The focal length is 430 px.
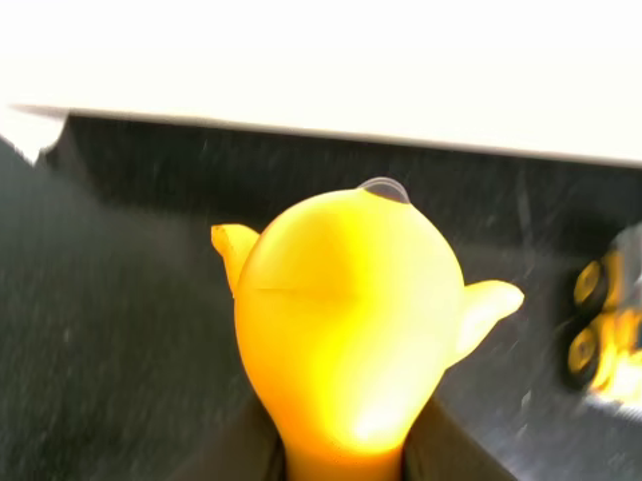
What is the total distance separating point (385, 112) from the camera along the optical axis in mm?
244

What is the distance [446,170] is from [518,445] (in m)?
0.196

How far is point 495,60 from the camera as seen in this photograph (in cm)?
25.5

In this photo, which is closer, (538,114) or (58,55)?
(538,114)

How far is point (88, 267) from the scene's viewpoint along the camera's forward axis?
326 millimetres

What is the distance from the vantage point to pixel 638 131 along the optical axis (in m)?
0.229

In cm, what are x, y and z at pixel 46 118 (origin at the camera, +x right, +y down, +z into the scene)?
(-23.4, -10.4, 36.3)

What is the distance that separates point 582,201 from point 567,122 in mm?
111

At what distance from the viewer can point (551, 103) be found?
24.0 cm

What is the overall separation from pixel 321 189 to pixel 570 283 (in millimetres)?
189

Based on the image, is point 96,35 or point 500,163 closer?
point 96,35

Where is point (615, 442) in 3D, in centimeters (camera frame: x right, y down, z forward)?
(17.6, 12.1, 25.8)

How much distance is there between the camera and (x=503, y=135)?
0.763ft

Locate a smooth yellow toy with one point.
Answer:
(345, 321)

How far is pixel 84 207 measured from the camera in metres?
0.347

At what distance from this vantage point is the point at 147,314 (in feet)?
1.011

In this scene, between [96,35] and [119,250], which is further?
[119,250]

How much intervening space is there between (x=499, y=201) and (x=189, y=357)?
0.251 meters
